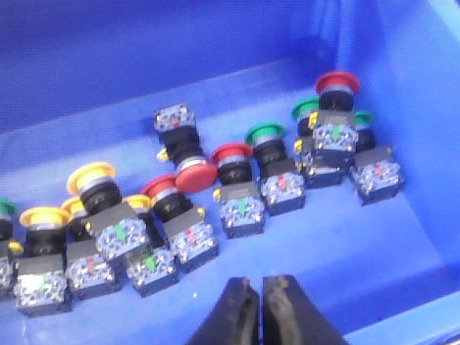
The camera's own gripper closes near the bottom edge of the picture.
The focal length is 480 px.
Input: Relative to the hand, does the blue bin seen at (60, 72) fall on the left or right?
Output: Left.
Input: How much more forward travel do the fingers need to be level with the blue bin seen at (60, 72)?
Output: About 12.9 inches.
